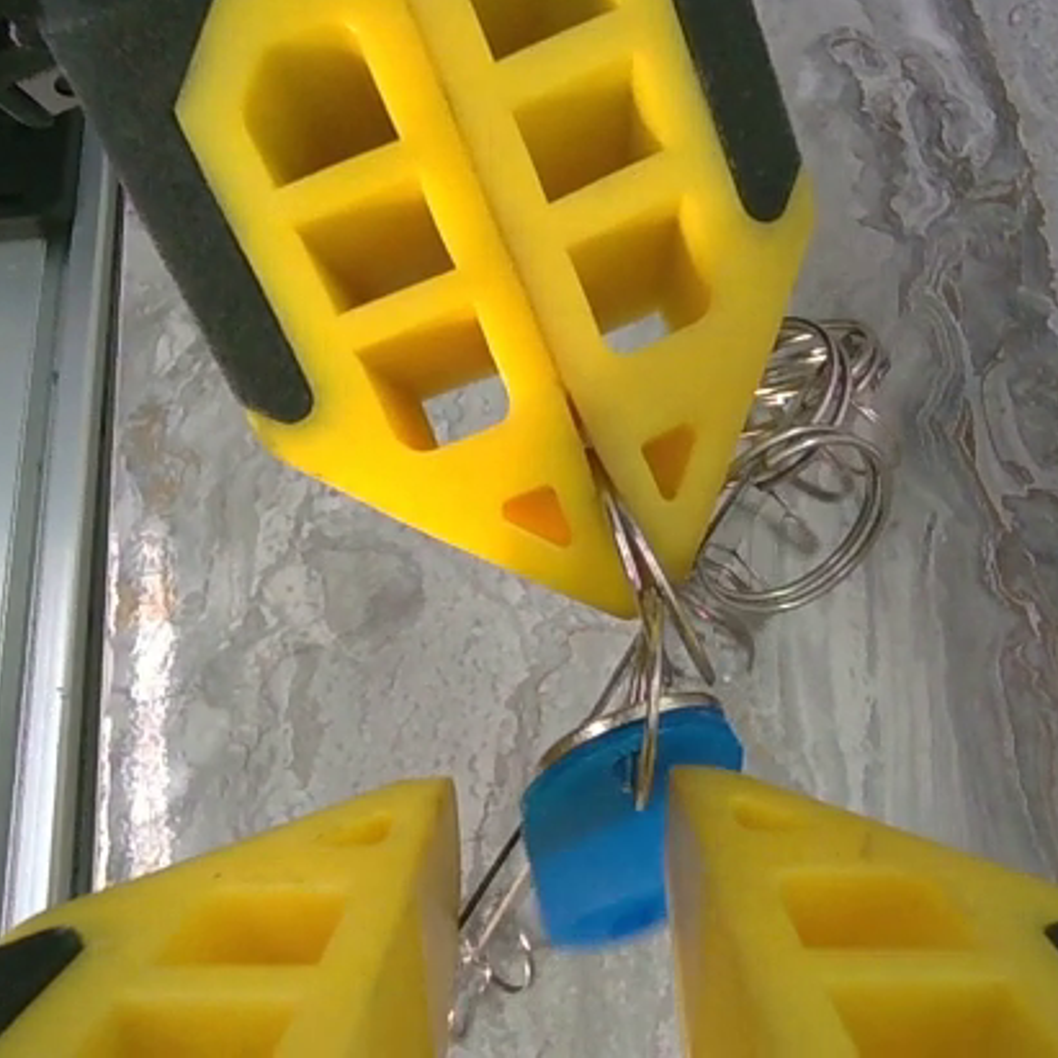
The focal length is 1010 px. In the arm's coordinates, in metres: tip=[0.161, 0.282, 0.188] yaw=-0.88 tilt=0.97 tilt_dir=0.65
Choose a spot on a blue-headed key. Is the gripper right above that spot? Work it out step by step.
Blue-headed key: at (603, 866)
Where the gripper would land: (561, 833)
Gap right in the image ≈ 0.004 m
Gap up in the image ≈ -0.002 m
Image right, in the arm's axes = (cos(yaw), sin(yaw)) = (cos(-0.88), sin(-0.88)) = (0.637, -0.771)
Image up, in the arm's axes = (-sin(yaw), cos(yaw)) = (0.771, 0.637)
Move = gap right × image right + gap up × image up = 0.004 × (0.637, -0.771) + (-0.002) × (0.771, 0.637) = (0.001, -0.004) m
Target = tip + move = (0.161, 0.282) + (0.001, -0.004) = (0.162, 0.278) m
Distance to move = √(0.001² + (-0.004)²) = 0.004 m
Lined up (within 0.02 m)? 0.004 < 0.02, so yes
